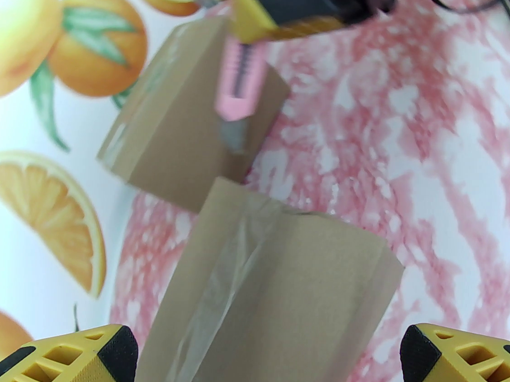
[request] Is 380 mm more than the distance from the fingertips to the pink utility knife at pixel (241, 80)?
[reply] Yes
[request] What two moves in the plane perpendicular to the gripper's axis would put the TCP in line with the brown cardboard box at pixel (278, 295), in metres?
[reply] Right: 0.015 m and down: 0.051 m
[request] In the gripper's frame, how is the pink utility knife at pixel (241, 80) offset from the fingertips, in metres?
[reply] Left: 0.005 m, up: 0.063 m and forward: 0.141 m
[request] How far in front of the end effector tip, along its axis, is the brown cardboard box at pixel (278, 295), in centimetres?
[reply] Roughly 6.9 cm
